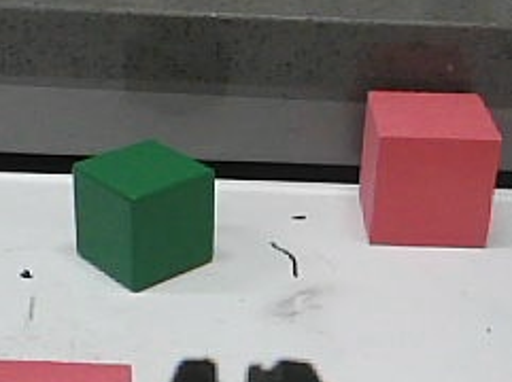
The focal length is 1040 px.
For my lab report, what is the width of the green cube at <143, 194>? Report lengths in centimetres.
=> 6.6 centimetres.
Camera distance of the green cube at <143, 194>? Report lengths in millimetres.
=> 466 millimetres.
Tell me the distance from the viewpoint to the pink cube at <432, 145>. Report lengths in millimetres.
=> 506 millimetres.
